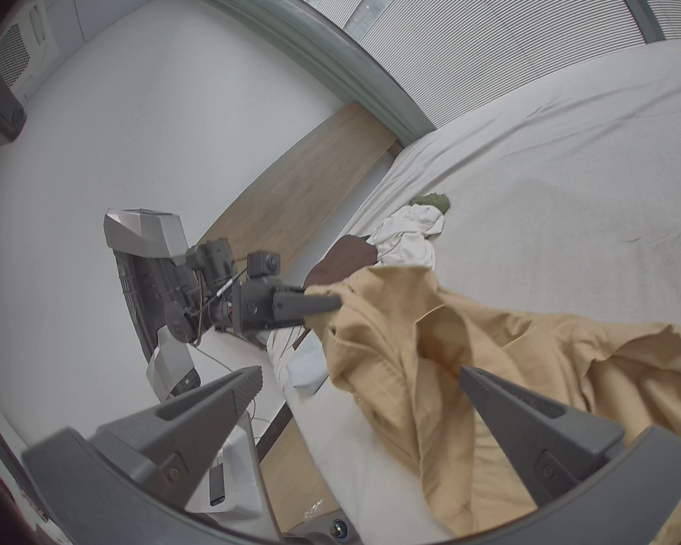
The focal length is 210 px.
For this image, determine the depth of the spot at [484, 204]. Use centimeters. -> 36.0
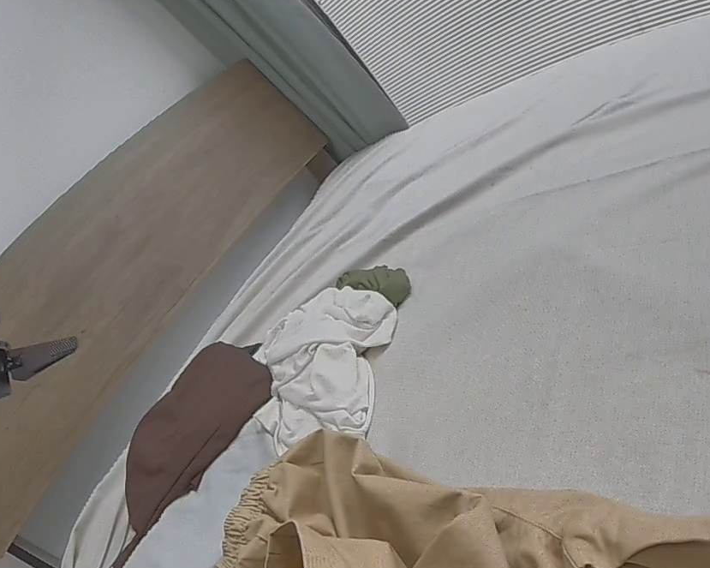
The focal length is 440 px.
For this image, determine the depth of the spot at [557, 487]. Use centimeters. -> 26.0
